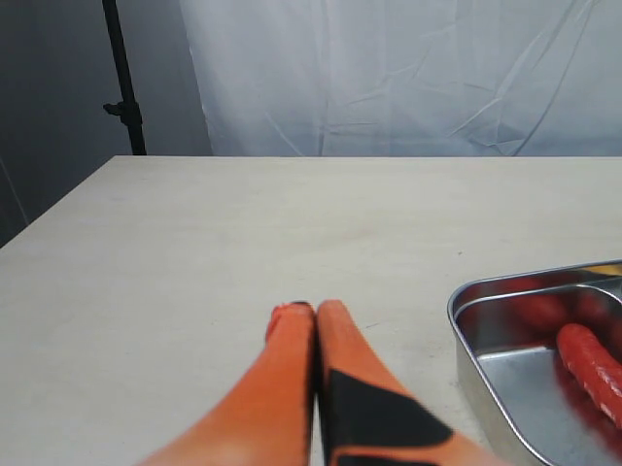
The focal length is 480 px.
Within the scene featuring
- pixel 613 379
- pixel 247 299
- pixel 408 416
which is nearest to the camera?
pixel 408 416

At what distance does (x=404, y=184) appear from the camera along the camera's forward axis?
606 millimetres

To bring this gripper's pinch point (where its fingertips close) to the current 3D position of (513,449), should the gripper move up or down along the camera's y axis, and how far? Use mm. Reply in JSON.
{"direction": "down", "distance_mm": 91}

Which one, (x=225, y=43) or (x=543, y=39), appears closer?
(x=543, y=39)

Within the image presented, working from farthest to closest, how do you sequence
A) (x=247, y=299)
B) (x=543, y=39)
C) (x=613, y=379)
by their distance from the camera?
(x=543, y=39), (x=247, y=299), (x=613, y=379)

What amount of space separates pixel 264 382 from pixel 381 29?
25.74 inches

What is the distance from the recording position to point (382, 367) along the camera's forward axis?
8.6 centimetres

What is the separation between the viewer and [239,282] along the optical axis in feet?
1.50

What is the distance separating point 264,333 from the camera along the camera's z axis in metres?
0.40

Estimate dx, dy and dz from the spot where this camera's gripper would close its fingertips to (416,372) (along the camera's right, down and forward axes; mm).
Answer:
(77, 87, 235)

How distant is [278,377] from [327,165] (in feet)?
1.95

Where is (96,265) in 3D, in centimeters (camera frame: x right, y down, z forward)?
(-21.8, 5.5, 49.4)

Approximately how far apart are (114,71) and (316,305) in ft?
1.90

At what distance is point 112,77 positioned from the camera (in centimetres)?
81.2

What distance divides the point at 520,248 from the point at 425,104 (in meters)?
0.30

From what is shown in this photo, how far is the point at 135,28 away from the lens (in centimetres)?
72.1

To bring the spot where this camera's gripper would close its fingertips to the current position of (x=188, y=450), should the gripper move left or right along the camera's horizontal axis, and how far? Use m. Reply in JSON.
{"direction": "left", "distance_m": 0.017}

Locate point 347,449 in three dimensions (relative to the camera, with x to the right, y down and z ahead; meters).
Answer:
(0.005, 0.030, 0.060)

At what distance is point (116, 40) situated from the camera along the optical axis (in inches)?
26.37

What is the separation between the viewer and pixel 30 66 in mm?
831

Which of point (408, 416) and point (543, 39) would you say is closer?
point (408, 416)

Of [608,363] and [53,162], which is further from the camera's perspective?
[53,162]

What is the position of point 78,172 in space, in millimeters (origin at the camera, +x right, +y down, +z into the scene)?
(-447, -76, 932)

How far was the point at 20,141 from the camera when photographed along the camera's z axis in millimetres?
908

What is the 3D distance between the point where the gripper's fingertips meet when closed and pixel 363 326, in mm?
288

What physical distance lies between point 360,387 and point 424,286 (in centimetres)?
37.3

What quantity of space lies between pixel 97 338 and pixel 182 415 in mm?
117
